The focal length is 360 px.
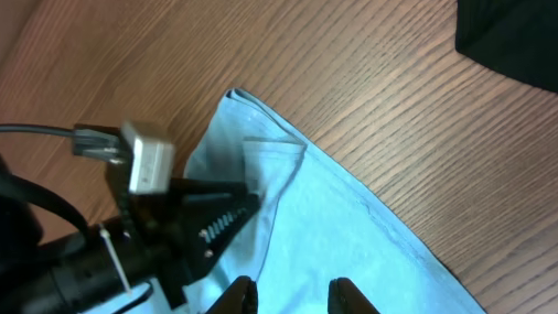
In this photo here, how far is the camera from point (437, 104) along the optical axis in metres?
0.285

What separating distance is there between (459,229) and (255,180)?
18.7 centimetres

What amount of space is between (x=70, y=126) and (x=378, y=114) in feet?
1.252

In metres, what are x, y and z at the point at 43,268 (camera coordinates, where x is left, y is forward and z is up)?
(0.155, 0.238, -0.074)

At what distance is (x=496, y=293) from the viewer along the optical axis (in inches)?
10.68

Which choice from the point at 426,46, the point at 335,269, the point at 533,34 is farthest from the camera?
the point at 335,269

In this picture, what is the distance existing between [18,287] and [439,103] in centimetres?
32.6

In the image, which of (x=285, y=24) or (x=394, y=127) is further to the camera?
(x=285, y=24)

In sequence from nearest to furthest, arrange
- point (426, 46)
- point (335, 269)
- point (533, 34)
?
1. point (533, 34)
2. point (426, 46)
3. point (335, 269)

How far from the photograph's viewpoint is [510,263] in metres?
0.267

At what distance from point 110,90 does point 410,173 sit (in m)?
0.347

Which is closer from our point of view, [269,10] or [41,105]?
[269,10]

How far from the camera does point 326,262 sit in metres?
0.326

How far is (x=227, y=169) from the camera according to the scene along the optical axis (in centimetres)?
36.6

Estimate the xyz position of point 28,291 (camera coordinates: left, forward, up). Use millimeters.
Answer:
(161, 231, -87)

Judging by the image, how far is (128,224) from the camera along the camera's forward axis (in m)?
0.255

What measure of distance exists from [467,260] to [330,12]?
0.787 feet

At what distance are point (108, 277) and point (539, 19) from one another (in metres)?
0.355

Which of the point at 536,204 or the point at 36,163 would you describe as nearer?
the point at 536,204

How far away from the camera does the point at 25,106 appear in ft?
1.611

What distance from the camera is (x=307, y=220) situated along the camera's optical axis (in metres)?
0.333

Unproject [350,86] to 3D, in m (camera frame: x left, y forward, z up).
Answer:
(-0.063, 0.313, 0.062)

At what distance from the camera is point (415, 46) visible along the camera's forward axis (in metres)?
0.290
